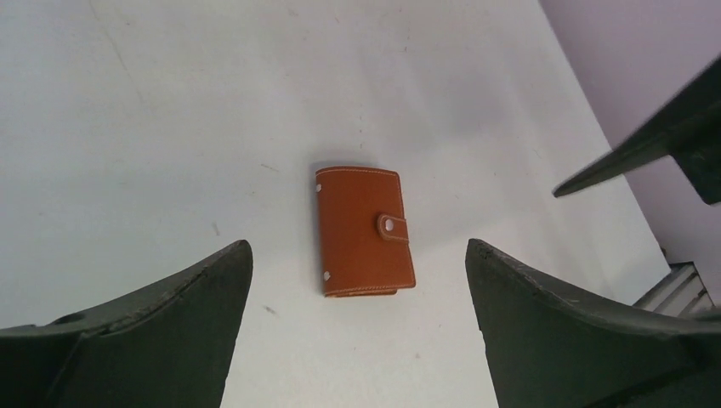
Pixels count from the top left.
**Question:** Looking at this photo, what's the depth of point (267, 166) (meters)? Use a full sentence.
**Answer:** The distance between the lens and point (267, 166) is 0.302 m.

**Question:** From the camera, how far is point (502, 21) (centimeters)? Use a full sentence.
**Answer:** The z-distance from the camera to point (502, 21) is 56.4 cm.

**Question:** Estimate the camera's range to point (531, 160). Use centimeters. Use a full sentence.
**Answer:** Point (531, 160) appears at a camera distance of 48.1 cm.

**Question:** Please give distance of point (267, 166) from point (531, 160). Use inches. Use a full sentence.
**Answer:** distance from point (267, 166) to point (531, 160) is roughly 13.9 in

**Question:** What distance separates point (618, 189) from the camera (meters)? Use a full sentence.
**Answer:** Point (618, 189) is at a depth of 0.568 m.

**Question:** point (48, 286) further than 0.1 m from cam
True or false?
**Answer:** true

